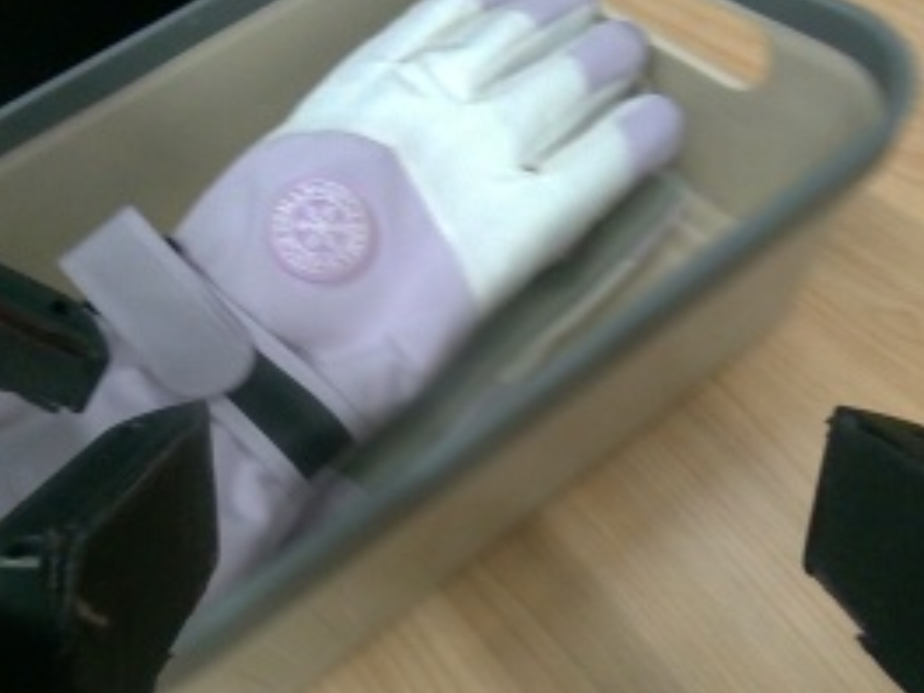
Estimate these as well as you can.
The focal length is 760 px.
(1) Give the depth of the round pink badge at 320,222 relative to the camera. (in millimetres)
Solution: 211 millimetres
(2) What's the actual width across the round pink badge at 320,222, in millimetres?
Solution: 28 millimetres
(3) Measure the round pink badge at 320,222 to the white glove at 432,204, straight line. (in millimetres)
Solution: 32 millimetres
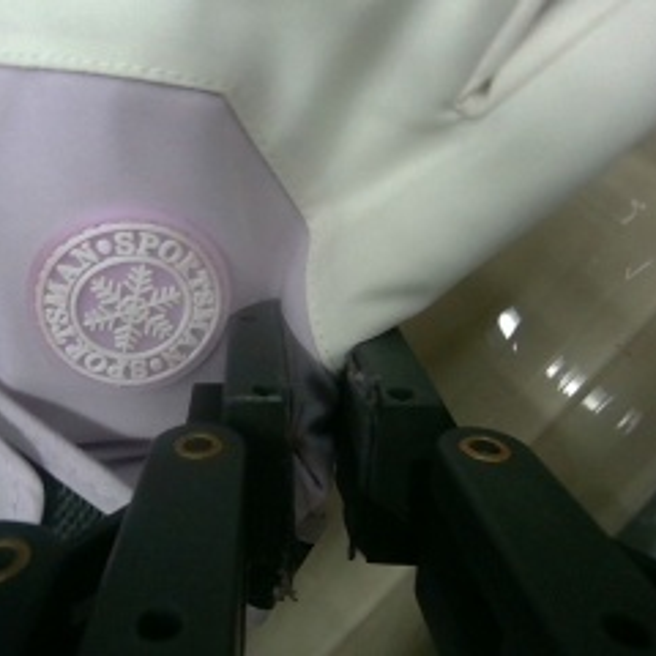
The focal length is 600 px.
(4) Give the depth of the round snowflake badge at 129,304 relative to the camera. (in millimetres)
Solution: 83 millimetres
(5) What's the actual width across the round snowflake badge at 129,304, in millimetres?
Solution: 26 millimetres
